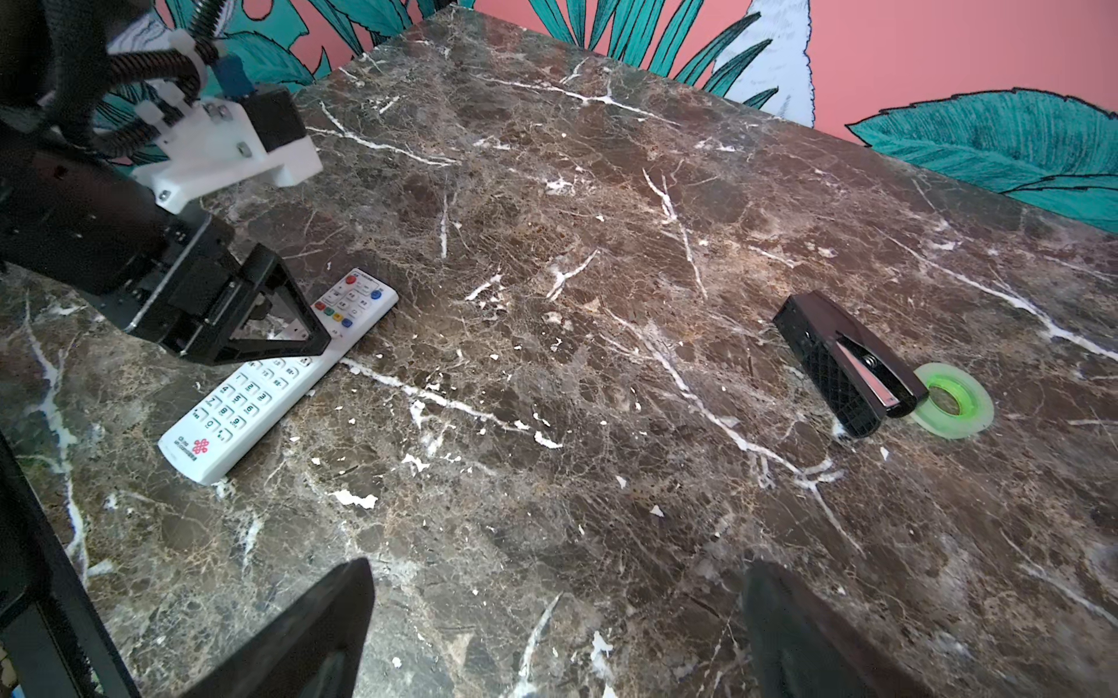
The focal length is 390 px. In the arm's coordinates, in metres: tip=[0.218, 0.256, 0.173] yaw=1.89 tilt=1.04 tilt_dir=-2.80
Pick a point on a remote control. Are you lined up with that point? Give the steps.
Remote control: at (219, 430)
Where the gripper would land if it went straight down: (561, 614)
Gap right in the picture ~ -0.235 m
Gap up in the picture ~ 0.104 m
Picture right, in the arm's axes = (cos(yaw), sin(yaw)) = (cos(1.89), sin(1.89)) = (-0.314, 0.949)
Picture up, in the arm's axes = (-sin(yaw), cos(yaw)) = (-0.949, -0.314)
Move = gap right * picture right + gap up * picture up = -0.235 * (-0.314, 0.949) + 0.104 * (-0.949, -0.314) = (-0.025, -0.256) m
Target = tip + move = (0.218, 0.256) + (-0.025, -0.256) = (0.193, 0.000) m
Distance to move = sqrt((-0.025)**2 + (-0.256)**2) = 0.257 m
Lined up (within 0.02 m)? 0.257 >= 0.02, so no
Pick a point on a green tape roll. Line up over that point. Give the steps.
Green tape roll: at (941, 376)
Where the gripper would land if it went straight down: (561, 614)
Gap right in the picture ~ 0.278 m
Gap up in the picture ~ 0.134 m
Picture right, in the arm's axes = (cos(yaw), sin(yaw)) = (cos(1.89), sin(1.89)) = (-0.314, 0.949)
Picture up, in the arm's axes = (-sin(yaw), cos(yaw)) = (-0.949, -0.314)
Move = gap right * picture right + gap up * picture up = 0.278 * (-0.314, 0.949) + 0.134 * (-0.949, -0.314) = (-0.214, 0.222) m
Target = tip + move = (0.218, 0.256) + (-0.214, 0.222) = (0.004, 0.478) m
Distance to move = sqrt((-0.214)**2 + 0.222**2) = 0.308 m
Lined up before moving (within 0.02 m)? 0.308 >= 0.02, so no
